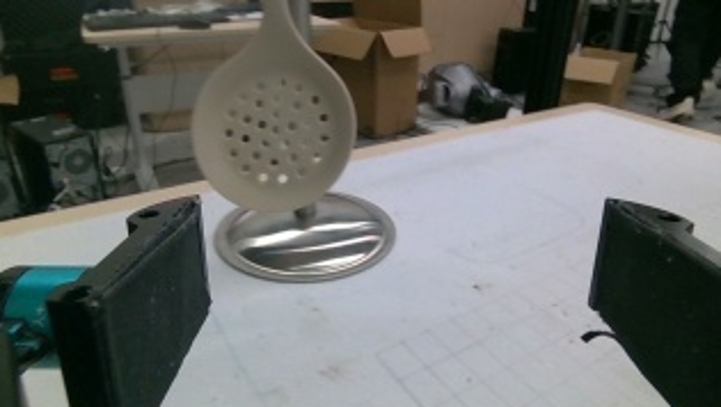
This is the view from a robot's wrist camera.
Operator: From the camera, how far is pixel (186, 136)?
Robot: 2.50 metres
Operator: Which of the two, pixel (406, 309) or pixel (58, 323), is further from the camera?
Robot: Pixel (406, 309)
Operator: In this picture, how far from the camera is pixel (596, 396)?
Robot: 0.27 metres
Operator: Let me know the depth of pixel (172, 26).
Robot: 1.51 metres
Operator: Could you work out the distance between pixel (172, 26) and pixel (406, 309)?
Robot: 1.46 metres
